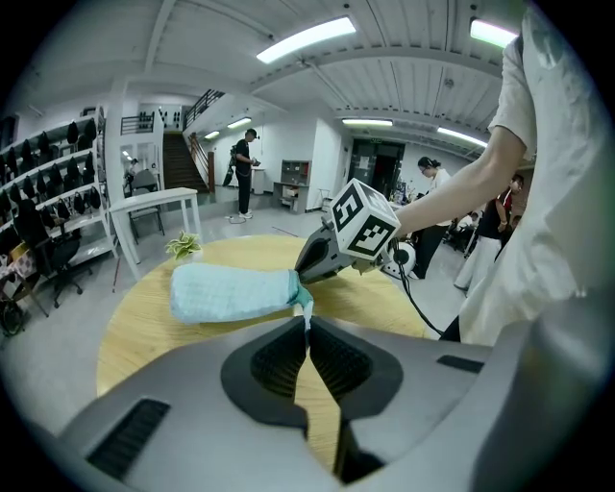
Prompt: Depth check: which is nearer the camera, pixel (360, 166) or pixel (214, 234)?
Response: pixel (214, 234)

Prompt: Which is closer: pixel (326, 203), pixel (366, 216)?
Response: pixel (366, 216)

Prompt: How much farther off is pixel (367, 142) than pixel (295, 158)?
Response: ~116cm

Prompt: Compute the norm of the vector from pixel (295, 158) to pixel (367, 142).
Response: ~327cm

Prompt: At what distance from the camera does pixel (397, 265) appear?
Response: ~156cm

